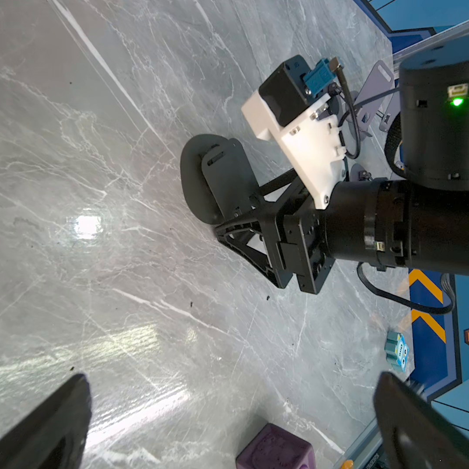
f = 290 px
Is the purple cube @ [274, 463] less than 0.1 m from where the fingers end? No
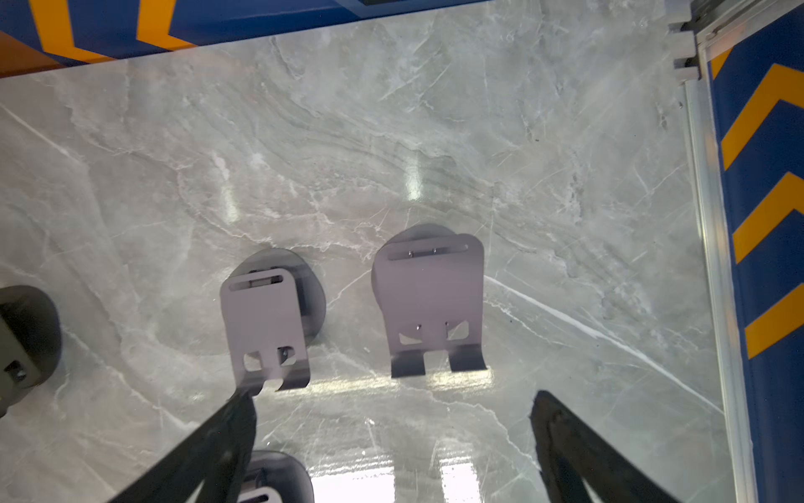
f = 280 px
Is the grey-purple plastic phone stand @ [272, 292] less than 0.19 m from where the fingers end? Yes
